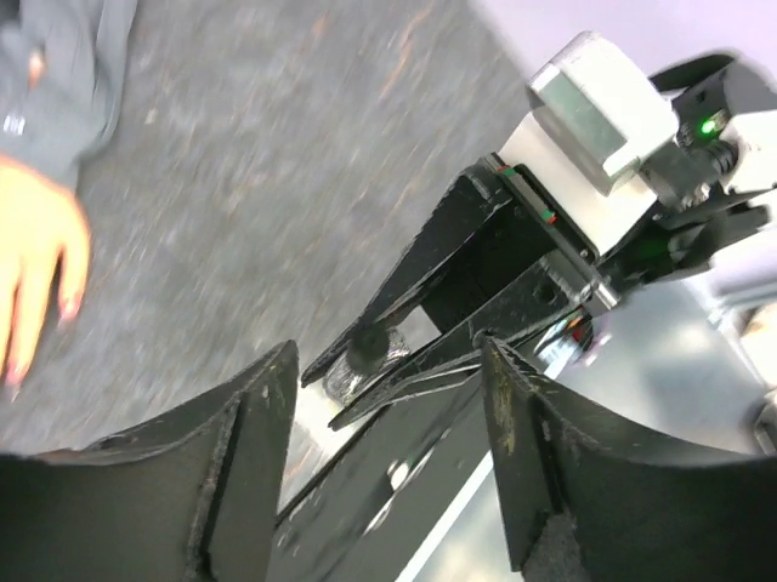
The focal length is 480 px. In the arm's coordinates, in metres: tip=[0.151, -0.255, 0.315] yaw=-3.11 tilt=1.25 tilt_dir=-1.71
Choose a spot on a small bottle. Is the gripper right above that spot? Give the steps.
Small bottle: at (366, 349)
Going straight down, the gripper lands at: (327, 378)
Gap right in the picture ≈ 0.011 m
Gap up in the picture ≈ 0.011 m
Picture right, in the arm's axes = (cos(yaw), sin(yaw)) = (cos(-3.11), sin(-3.11)) = (-1.000, -0.032)
Picture up, in the arm's axes = (-sin(yaw), cos(yaw)) = (0.032, -1.000)
Move = gap right × picture right + gap up × picture up = 0.011 × (-1.000, -0.032) + 0.011 × (0.032, -1.000) = (-0.011, -0.011) m
Target = tip + move = (0.151, -0.255) + (-0.011, -0.011) = (0.140, -0.266) m
Length of the move = √((-0.011)² + (-0.011)²) = 0.016 m
Lined up (within 0.02 m)? 0.016 < 0.02, so yes
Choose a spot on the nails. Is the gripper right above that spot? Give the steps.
Nails: at (67, 311)
Going straight down, the gripper lands at: (327, 378)
Gap right in the picture ≈ -0.136 m
Gap up in the picture ≈ 0.073 m
Picture right, in the arm's axes = (cos(yaw), sin(yaw)) = (cos(-3.11), sin(-3.11)) = (-1.000, -0.032)
Picture up, in the arm's axes = (-sin(yaw), cos(yaw)) = (0.032, -1.000)
Move = gap right × picture right + gap up × picture up = -0.136 × (-1.000, -0.032) + 0.073 × (0.032, -1.000) = (0.138, -0.069) m
Target = tip + move = (0.151, -0.255) + (0.138, -0.069) = (0.289, -0.324) m
Length of the move = √(0.138² + (-0.069)²) = 0.154 m
Lined up (within 0.02 m)? 0.154 ≥ 0.02, so no
